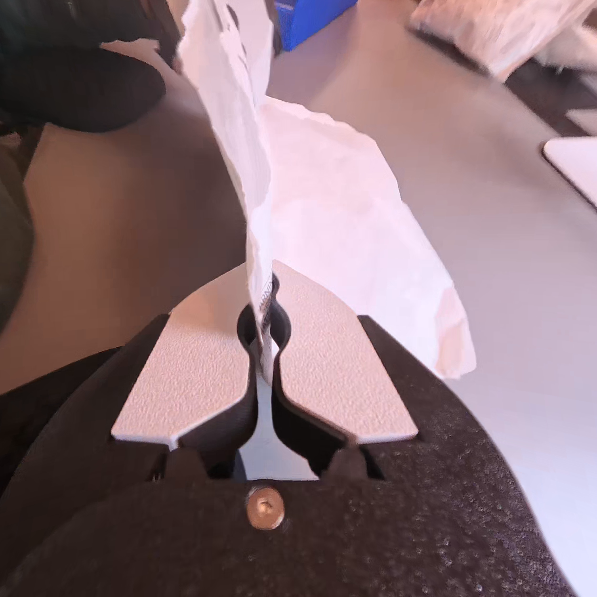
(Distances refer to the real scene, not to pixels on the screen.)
<question>dist the spot at (91, 336) to the spot at (124, 174)?</question>
<answer>approximately 157 millimetres</answer>
<question>Which has more distance from the camera: the spot at (12, 440) or the spot at (451, 252)?</question>
<answer>the spot at (451, 252)</answer>
<question>Please report the distance between the lens and the spot at (331, 445).</question>
<answer>approximately 68 millimetres</answer>
<question>What's the z-distance of the spot at (49, 60) from the camera?</question>
<answer>approximately 305 millimetres</answer>
<question>What depth does the camera see the spot at (329, 135) at?</question>
<answer>approximately 258 millimetres</answer>
